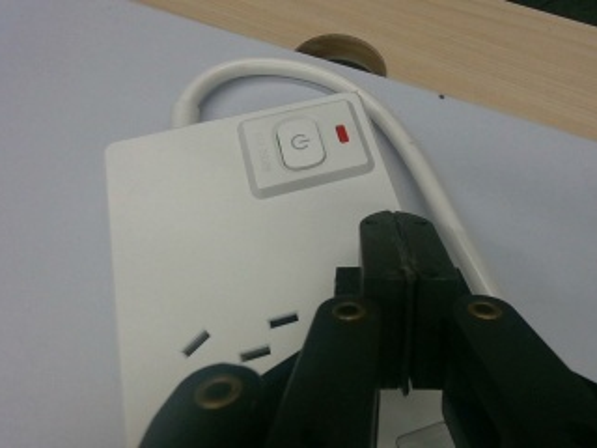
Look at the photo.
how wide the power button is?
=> 1.3 centimeters.
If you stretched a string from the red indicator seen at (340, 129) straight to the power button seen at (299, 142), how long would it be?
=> 1.4 centimeters.
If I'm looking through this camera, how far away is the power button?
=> 12.8 centimeters.
